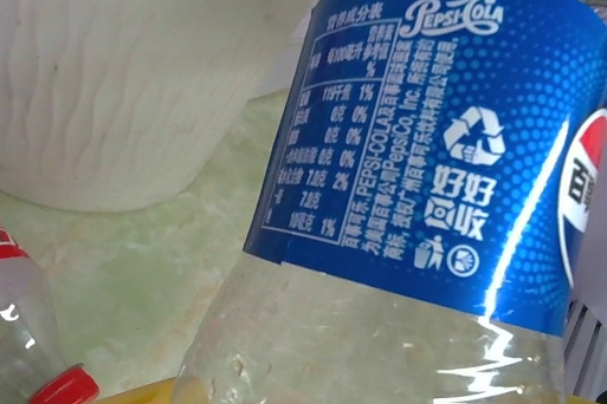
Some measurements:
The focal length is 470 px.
Input: How far does the blue Pepsi label at 434,163 sit from the gripper fingertips?
Output: 5.1 centimeters
Input: In gripper-forward terms, how far away is the red-labelled bottle at 8,317 from the tips?
Output: 11.1 centimeters
Input: Sideways, where's the red-labelled bottle at 8,317 compared to the fingertips?
Output: left: 17.2 centimeters
